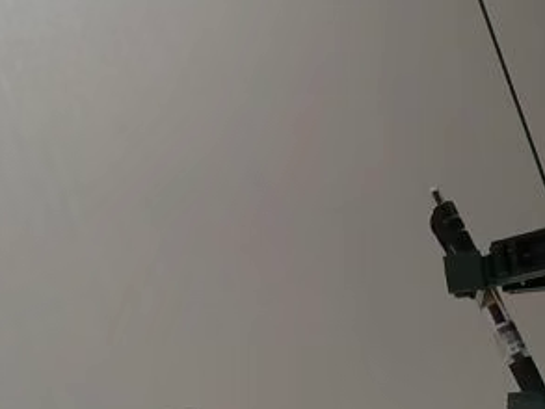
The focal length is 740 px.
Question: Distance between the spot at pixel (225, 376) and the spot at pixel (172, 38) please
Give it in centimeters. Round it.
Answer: approximately 23 cm

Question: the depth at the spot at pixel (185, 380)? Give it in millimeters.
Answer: approximately 470 mm

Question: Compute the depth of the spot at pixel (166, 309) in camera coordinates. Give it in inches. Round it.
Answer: approximately 19 in

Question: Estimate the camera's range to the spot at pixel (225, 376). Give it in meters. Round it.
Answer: approximately 0.48 m

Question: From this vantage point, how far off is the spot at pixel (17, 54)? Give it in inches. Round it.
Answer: approximately 18 in

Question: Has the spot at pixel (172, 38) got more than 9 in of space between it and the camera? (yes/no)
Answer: yes

